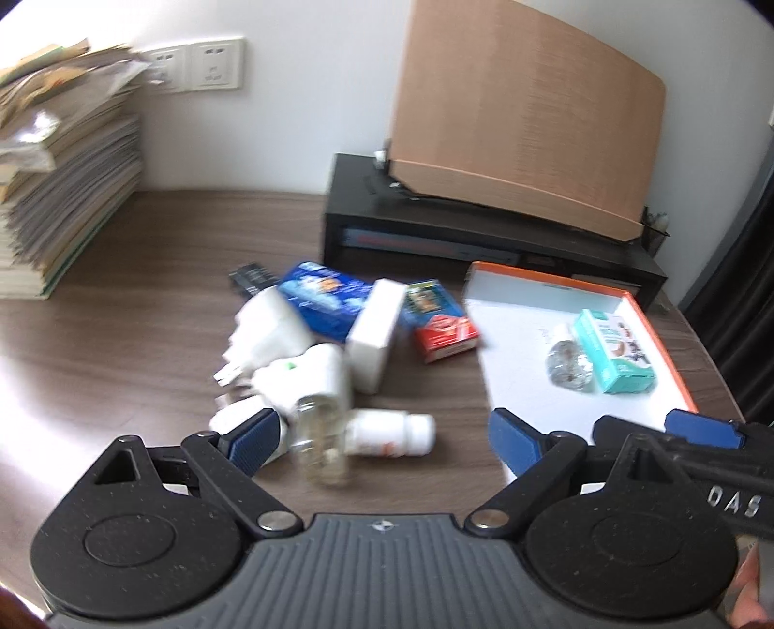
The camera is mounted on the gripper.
1. will need to grip the white box @ column 376, row 334, how wide is it
Report lengths in m.
0.031 m.
2. What is the longest measurement of the white box @ column 376, row 334 (m)?
0.095 m.
3. which one closer to camera, the white pill bottle or the blue box @ column 324, row 298?
The white pill bottle.
4. Compare the depth of the white box @ column 376, row 334 and the red card box @ column 438, row 322. Which is farther?
The red card box.
5. how far is it the teal box @ column 613, row 351 to the red card box @ column 438, row 322
Report lengths in m.
0.196 m.
6. Between the white pill bottle @ column 390, row 433 and the white box @ column 376, row 334, what's the distance (m)?
0.071 m.
